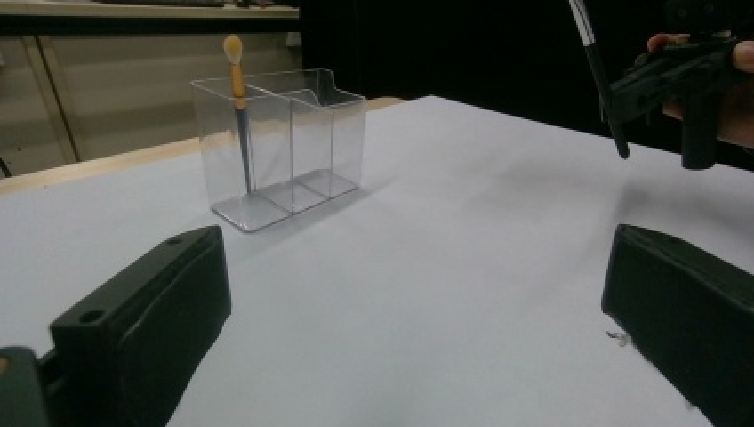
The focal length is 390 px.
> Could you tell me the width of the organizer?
13.1 cm
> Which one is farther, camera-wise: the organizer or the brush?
The organizer
